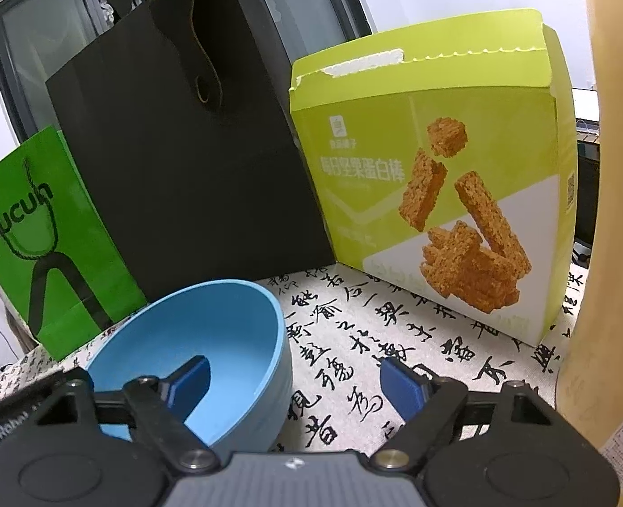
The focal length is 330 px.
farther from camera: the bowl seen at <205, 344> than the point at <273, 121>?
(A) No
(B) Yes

(A)

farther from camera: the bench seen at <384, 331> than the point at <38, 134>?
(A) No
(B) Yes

(A)

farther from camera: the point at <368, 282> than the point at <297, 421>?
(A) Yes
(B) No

(A)

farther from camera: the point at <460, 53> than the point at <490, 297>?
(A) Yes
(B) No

(B)

